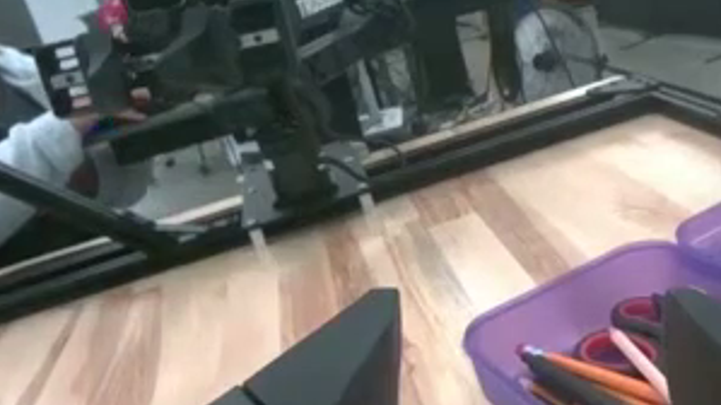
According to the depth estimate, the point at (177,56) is 0.554 m from the camera.
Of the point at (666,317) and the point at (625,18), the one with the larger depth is the point at (625,18).
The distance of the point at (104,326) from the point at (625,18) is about 3.923 m.
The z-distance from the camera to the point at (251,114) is 0.727 m.
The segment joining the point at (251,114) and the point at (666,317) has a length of 0.649 m.
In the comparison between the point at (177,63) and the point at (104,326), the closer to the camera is the point at (177,63).
